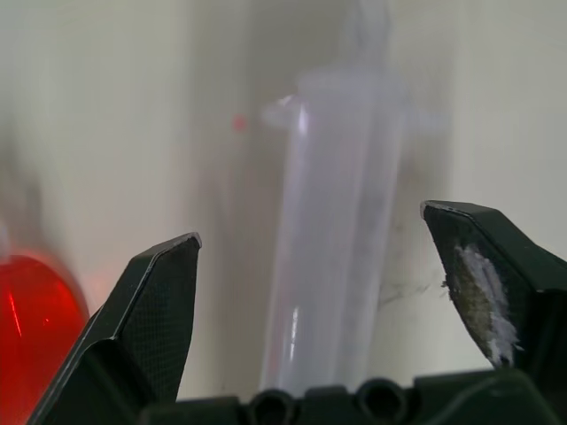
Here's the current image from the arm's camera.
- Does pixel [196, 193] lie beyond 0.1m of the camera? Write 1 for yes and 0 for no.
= 1
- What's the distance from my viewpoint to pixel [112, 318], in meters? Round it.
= 0.06
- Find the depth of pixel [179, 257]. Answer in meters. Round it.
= 0.09
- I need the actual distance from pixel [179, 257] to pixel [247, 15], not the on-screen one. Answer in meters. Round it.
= 0.11
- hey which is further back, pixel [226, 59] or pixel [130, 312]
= pixel [226, 59]
